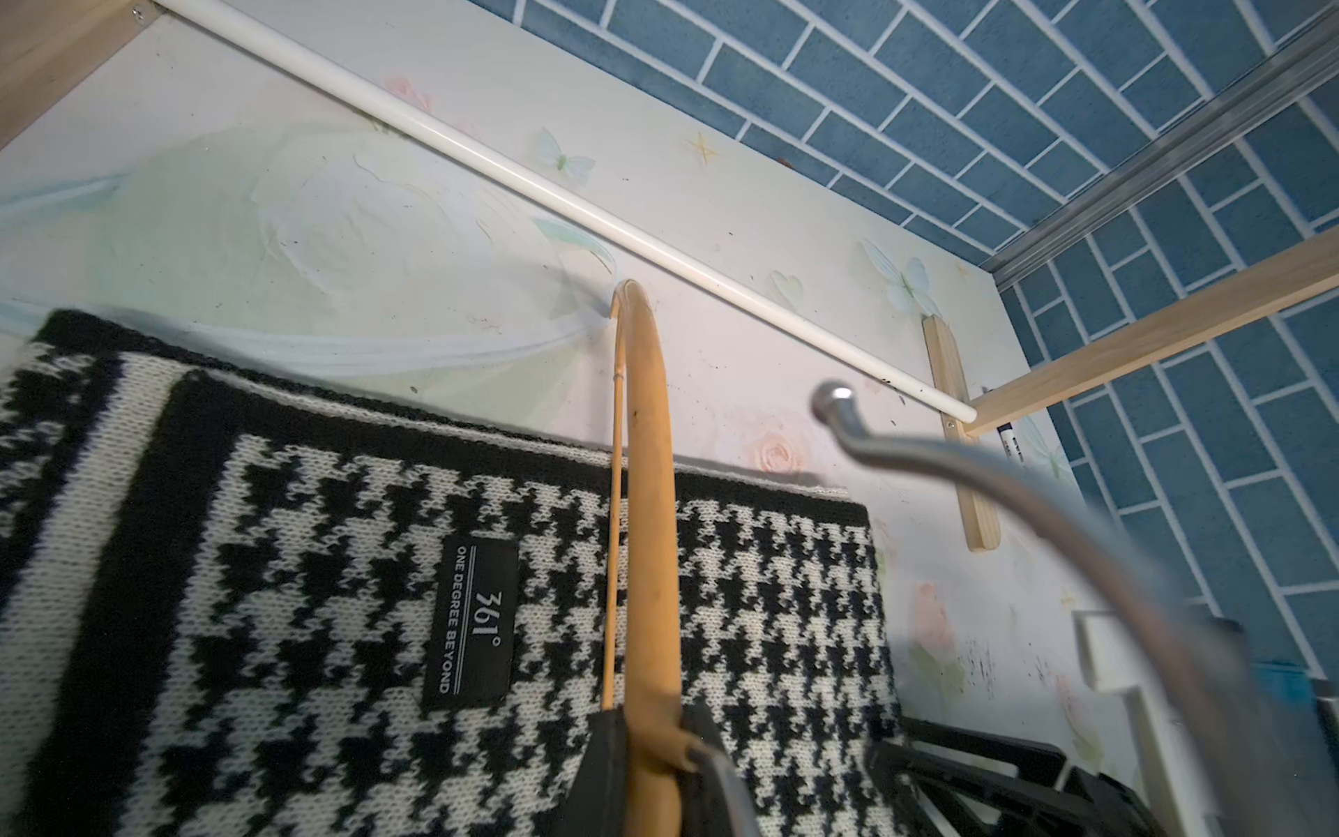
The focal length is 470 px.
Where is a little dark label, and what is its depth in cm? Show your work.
Pixel: (467, 678)
Edge pixels: (433, 622), (512, 631)
Span in the image = sqrt((512 - 433)^2 + (631 - 622)^2) = 80 px
Real span: about 2.8 cm
Depth = focal length * real span / span in the image = 470 * 2.8 / 80 = 16.4 cm
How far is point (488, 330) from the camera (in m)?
0.24
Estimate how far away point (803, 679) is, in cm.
23.6
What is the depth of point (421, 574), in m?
0.17
